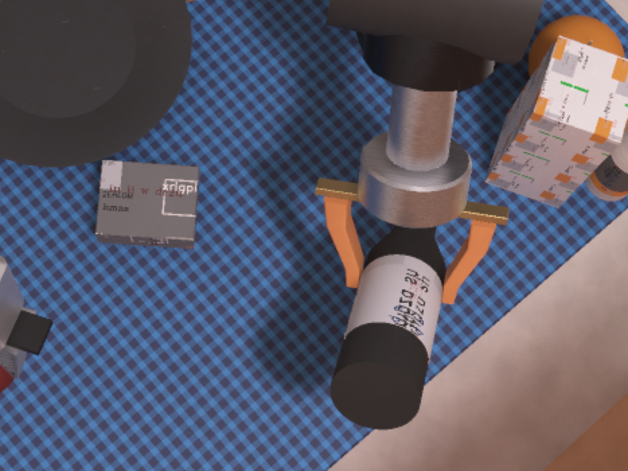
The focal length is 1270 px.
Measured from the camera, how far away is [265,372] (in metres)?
1.07

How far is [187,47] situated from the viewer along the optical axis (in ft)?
3.67

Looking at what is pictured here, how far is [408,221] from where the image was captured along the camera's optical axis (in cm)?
84.1

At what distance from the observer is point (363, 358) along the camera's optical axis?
820 millimetres

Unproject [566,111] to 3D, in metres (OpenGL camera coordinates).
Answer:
(0.189, 0.093, -0.955)

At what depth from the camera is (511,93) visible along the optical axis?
115.1cm

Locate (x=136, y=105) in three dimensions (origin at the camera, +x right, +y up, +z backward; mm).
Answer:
(-155, 113, -1110)

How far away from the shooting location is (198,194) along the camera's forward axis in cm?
110.6

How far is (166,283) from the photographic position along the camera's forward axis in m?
1.08

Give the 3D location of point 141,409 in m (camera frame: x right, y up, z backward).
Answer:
(-0.143, -0.145, -1.056)

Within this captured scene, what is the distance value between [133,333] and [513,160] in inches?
13.70

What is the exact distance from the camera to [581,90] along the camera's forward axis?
960 mm

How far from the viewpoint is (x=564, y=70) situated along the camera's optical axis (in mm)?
963
